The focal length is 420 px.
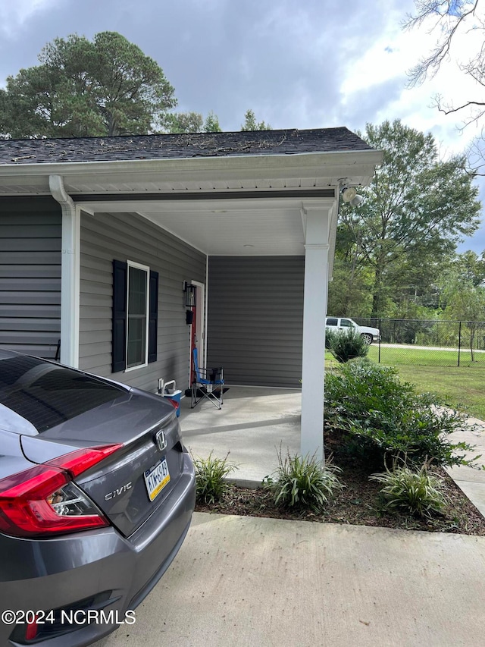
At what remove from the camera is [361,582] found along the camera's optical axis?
228 centimetres

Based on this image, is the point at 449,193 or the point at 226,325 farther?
the point at 449,193

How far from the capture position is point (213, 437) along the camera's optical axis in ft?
16.0

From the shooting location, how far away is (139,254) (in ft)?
17.3

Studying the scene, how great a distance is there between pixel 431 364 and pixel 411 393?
431 inches

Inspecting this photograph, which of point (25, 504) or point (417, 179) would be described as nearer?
point (25, 504)

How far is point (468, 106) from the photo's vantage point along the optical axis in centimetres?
1009

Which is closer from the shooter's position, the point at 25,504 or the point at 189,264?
the point at 25,504

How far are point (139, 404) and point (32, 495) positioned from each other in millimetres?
804

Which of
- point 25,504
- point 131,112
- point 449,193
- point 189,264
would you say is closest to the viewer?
point 25,504

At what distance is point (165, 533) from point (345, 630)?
3.22 feet

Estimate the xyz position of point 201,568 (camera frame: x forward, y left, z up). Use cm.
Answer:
(239, 23, -140)

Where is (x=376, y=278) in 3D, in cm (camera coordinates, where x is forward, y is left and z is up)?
(2752, -881, 294)

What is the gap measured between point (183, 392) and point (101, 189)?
431 centimetres

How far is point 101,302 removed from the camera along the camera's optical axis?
4.39 meters

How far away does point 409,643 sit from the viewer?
6.09 feet

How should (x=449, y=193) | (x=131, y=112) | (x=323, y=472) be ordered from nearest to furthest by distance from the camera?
1. (x=323, y=472)
2. (x=131, y=112)
3. (x=449, y=193)

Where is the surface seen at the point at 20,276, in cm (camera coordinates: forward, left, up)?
(405, 216, 46)

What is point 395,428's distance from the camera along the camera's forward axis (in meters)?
3.68

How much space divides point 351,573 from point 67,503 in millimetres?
1771

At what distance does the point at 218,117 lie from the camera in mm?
25188

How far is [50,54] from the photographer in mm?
18594

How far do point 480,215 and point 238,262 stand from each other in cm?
2381
